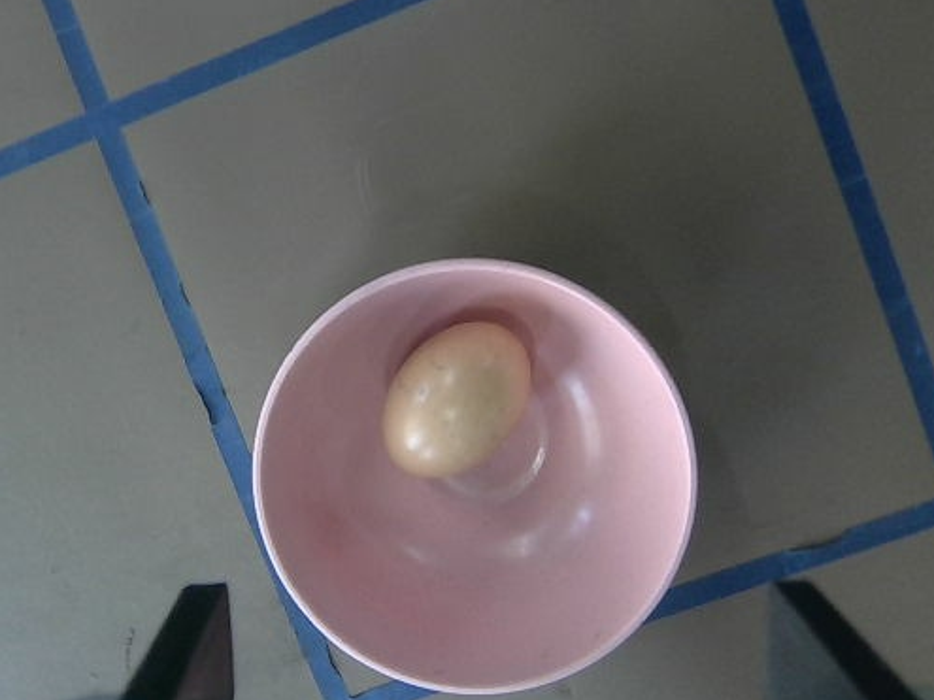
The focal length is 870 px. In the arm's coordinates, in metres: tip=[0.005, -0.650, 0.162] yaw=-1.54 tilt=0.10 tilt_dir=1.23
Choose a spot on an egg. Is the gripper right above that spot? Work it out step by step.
Egg: at (457, 397)
Where the gripper would land: (497, 436)
Offset right in the image: about -0.014 m
Offset up in the image: about 0.013 m
Image right, in the arm's axes = (cos(yaw), sin(yaw)) = (cos(-1.54), sin(-1.54)) = (0.031, -1.000)
Image up, in the arm's axes = (-sin(yaw), cos(yaw)) = (1.000, 0.031)
Move = offset right * image right + offset up * image up = -0.014 * (0.031, -1.000) + 0.013 * (1.000, 0.031) = (0.013, 0.014) m
New position = tip + move = (0.005, -0.650) + (0.013, 0.014) = (0.018, -0.636) m
Length of the move = sqrt(0.013^2 + 0.014^2) = 0.019 m
Lined up (within 0.02 m)? 0.019 < 0.02, so yes
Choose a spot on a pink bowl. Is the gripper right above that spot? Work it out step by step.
Pink bowl: at (551, 608)
Where the gripper would land: (497, 436)
Offset right in the image: about 0.017 m
Offset up in the image: about -0.057 m
Image right, in the arm's axes = (cos(yaw), sin(yaw)) = (cos(-1.54), sin(-1.54)) = (0.031, -1.000)
Image up, in the arm's axes = (-sin(yaw), cos(yaw)) = (1.000, 0.031)
Move = offset right * image right + offset up * image up = 0.017 * (0.031, -1.000) + (-0.057) * (1.000, 0.031) = (-0.056, -0.019) m
New position = tip + move = (0.005, -0.650) + (-0.056, -0.019) = (-0.051, -0.669) m
Length of the move = sqrt((-0.056)^2 + (-0.019)^2) = 0.059 m
Lined up (within 0.02 m)? 0.059 >= 0.02, so no
